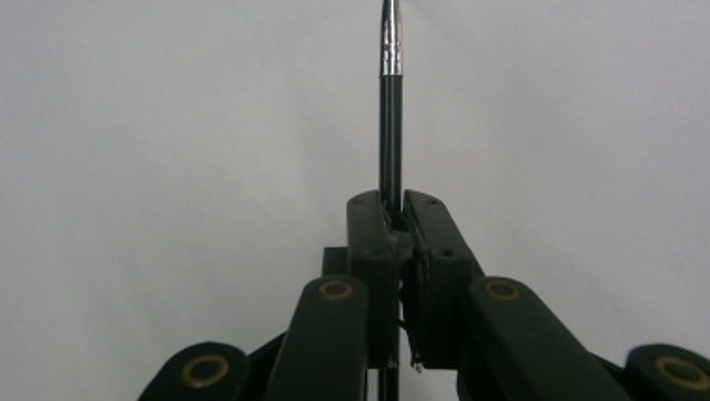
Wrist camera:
Prompt: What distance separates pixel (379, 313) from the camera?
Response: 8.0 cm

Prompt: How much distance lies between pixel (426, 347) and pixel (210, 27), point to point?
Response: 19.2 cm

Prompt: Estimate the distance from the camera to pixel (559, 158).
Response: 16.6 cm

Prompt: Farther one, pixel (426, 347) or pixel (274, 98)?
Response: Pixel (274, 98)

Prompt: What's the camera's distance to pixel (210, 27)?
Response: 20.5 cm

Prompt: How much farther into the scene does pixel (92, 32) lie than pixel (491, 197)?
Response: 4.8 cm

